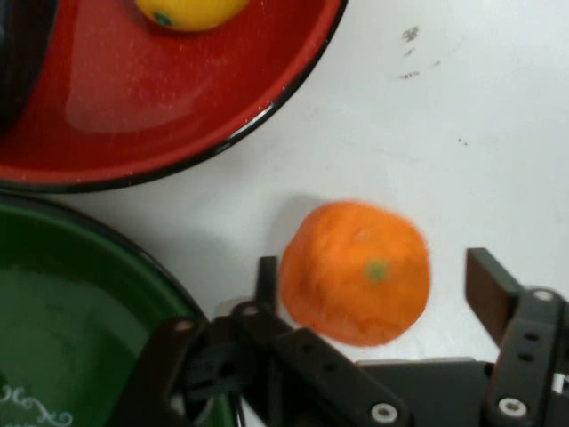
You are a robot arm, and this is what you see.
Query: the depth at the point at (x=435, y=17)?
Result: The depth is 26.2 cm.
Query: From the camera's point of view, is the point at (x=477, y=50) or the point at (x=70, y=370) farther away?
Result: The point at (x=477, y=50) is deeper.
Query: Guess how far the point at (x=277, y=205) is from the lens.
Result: It's 23.6 cm away.
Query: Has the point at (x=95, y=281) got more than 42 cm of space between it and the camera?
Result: no
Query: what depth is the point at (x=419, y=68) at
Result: 25.5 cm or so.
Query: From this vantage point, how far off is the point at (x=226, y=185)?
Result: Roughly 23.4 cm from the viewpoint.
